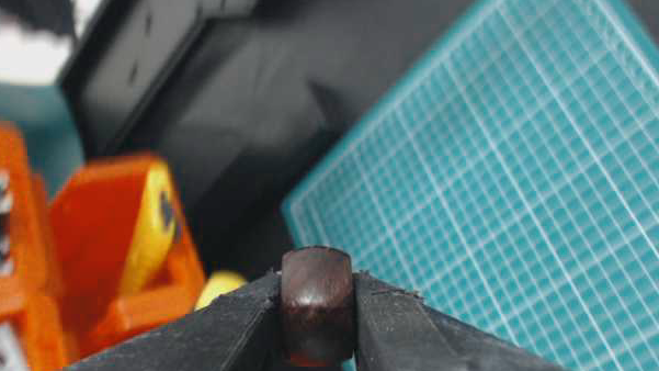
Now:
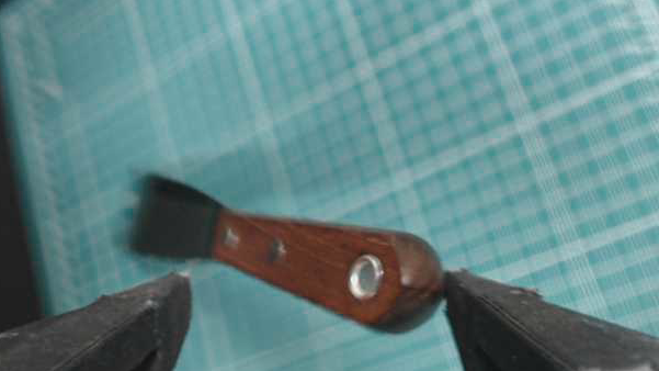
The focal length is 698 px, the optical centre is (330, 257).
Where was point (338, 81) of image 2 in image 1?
[520, 214]
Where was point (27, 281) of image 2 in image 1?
[331, 370]
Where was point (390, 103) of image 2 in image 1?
[557, 225]
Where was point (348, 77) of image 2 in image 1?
[526, 211]
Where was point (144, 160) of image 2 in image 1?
[397, 281]
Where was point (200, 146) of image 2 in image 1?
[433, 268]
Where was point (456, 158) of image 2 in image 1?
[607, 256]
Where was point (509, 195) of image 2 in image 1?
[646, 277]
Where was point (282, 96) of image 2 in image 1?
[484, 228]
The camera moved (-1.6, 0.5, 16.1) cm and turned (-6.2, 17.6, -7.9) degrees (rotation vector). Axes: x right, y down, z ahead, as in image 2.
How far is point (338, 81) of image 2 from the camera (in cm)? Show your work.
In image 1: (520, 214)
Lens distortion: small
With the camera's turn undone = (520, 214) rotated by (6.2, -17.6, 7.9) degrees = (312, 151)
Disparity in y = 151 - 81 = 70 px
Pixels from centre = 151 - 257 = -106 px
Depth = (focal length · move down - pixels from centre · move ahead) / disparity = (698 · 0.5 - (-106) · 16.1) / 70 = (349 - (-1706.6)) / 70 = 2055.6 / 70 = 29.4 cm
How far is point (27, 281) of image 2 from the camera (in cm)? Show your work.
In image 1: (331, 370)
Lens distortion: small
With the camera's turn undone = (331, 370) rotated by (6.2, -17.6, 7.9) degrees = (100, 281)
Disparity in x = 100 - 27 = 73 px
Pixels from centre = 100 - 330 = -230 px
Depth = (focal length · move right - pixels from centre · move ahead) / disparity = (698 · (-1.6) - (-230) · 16.1) / 73 = (-1116.8 - (-3703)) / 73 = 2586.2 / 73 = 35.4 cm
